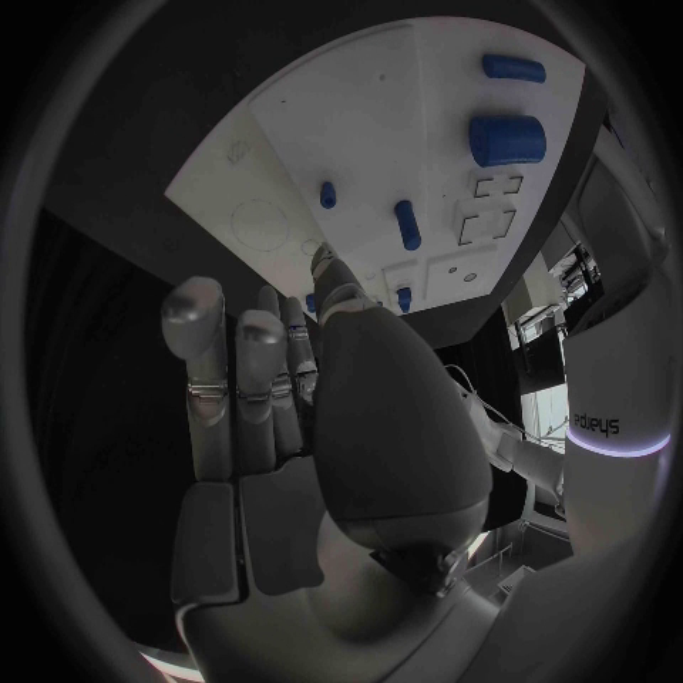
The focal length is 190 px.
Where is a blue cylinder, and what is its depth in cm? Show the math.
Pixel: (411, 238)
Edges: (401, 201), (414, 249)
Size in the image = √((414 − 401)² + (249 − 201)²) = 50 px
True size ≈ 4.0 cm
Distance = focal length × true size / size in the image = 190 × 4.0 / 50 = 15.2 cm
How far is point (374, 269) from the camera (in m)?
0.258
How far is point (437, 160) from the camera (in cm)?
12.6
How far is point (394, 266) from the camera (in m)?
0.253
